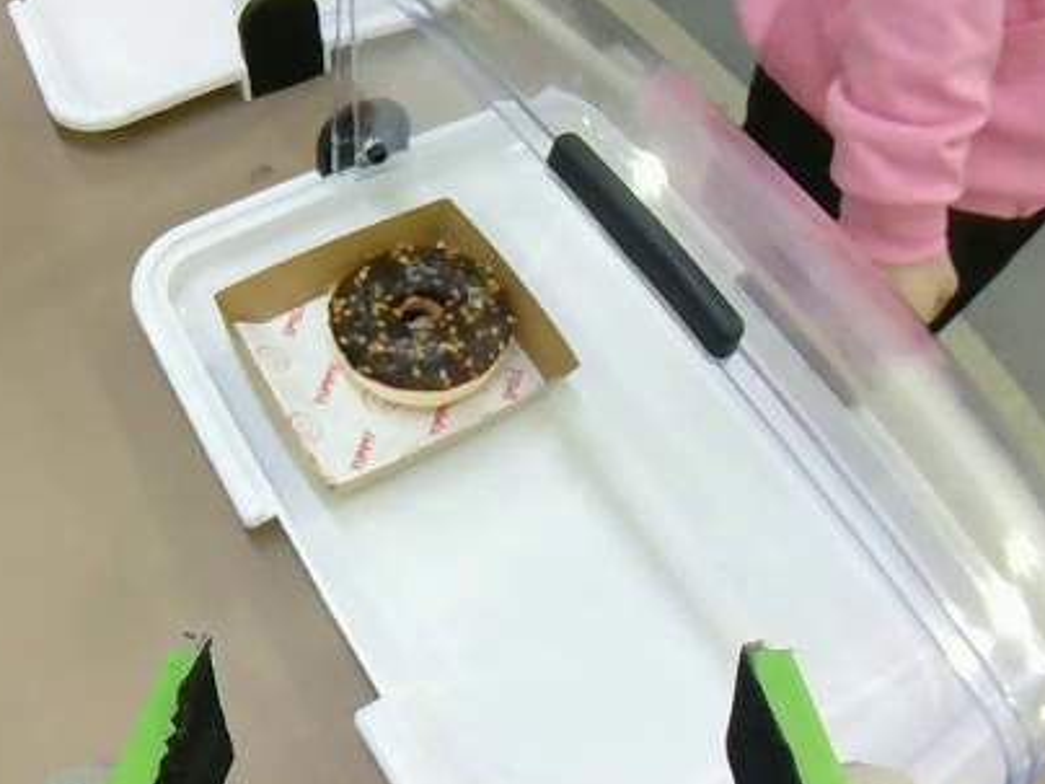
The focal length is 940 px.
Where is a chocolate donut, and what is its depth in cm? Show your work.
Position in the image: (420, 319)
Opposite edges: (344, 364), (501, 285)
Apparent size = √((501 - 344)² + (364 - 285)²) = 176 px
True size ≈ 9.2 cm
Depth = focal length · true size / apparent size = 940 · 9.2 / 176 = 49.1 cm
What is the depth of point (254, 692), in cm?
40.6
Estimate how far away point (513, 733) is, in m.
0.398
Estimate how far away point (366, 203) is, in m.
0.525
